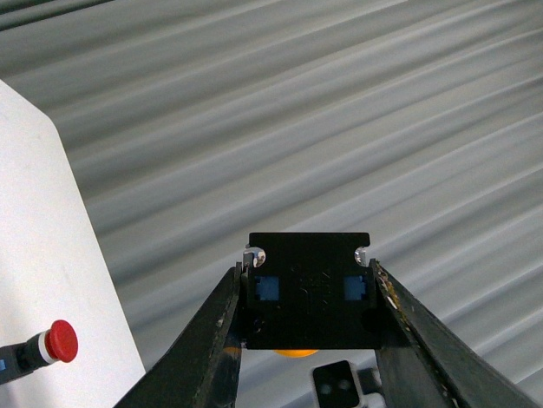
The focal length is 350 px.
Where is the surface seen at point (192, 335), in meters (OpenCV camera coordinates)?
(-0.016, 0.027, 0.070)

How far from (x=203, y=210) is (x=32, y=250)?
524 millimetres

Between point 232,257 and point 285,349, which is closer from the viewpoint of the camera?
point 285,349

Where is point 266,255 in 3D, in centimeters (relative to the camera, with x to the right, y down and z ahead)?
(-0.1, 1.3, 8.8)

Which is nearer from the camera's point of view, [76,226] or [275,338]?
[275,338]

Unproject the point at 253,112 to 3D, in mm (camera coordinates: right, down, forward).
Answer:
(-52, -267, 1016)

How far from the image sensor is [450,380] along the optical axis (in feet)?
0.20

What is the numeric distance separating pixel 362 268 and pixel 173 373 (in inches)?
1.98

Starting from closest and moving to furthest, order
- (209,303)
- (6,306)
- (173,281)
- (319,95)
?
1. (209,303)
2. (6,306)
3. (173,281)
4. (319,95)

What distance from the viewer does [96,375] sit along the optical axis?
477mm

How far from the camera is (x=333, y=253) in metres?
0.09

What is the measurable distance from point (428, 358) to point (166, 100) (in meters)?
1.02

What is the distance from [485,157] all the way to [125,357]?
1160mm

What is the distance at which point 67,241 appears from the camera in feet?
1.91

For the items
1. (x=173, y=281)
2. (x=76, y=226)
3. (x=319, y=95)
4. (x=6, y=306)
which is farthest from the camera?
(x=319, y=95)

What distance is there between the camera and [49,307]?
428mm

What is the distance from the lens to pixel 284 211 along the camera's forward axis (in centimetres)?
98.7

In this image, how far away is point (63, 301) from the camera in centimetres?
46.8

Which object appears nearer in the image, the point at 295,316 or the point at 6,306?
the point at 295,316

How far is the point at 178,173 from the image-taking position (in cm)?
95.5

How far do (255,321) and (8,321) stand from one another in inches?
15.57

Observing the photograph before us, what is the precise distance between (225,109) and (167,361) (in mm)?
993

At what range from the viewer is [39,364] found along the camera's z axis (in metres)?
0.26
